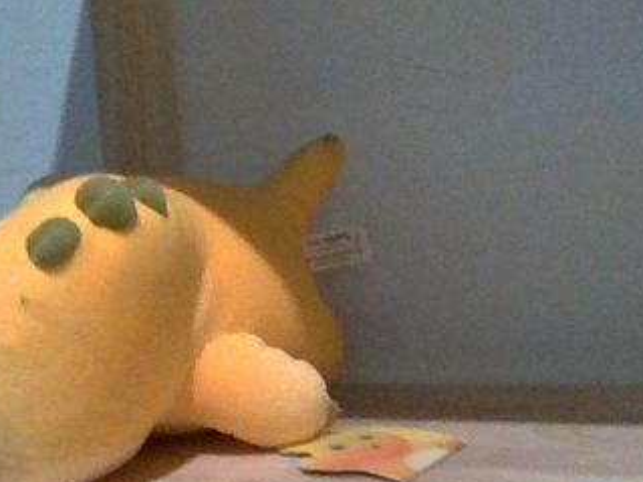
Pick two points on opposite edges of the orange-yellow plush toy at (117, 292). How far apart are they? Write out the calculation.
True span ≈ 10.5 cm
Edges: (98, 175), (142, 445)
Span in the image = √((142 − 98)² + (445 − 175)²) = 274 px
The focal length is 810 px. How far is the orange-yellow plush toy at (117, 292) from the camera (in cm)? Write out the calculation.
Distance = focal length × true span / span in the image = 810 × 10.5 / 274 = 31.0 cm
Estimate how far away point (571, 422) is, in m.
0.373
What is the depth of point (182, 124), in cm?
54.7
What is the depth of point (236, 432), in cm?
35.1
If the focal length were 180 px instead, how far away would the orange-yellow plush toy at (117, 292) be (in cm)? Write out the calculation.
Distance = focal length × true span / span in the image = 180 × 10.5 / 274 = 6.9 cm
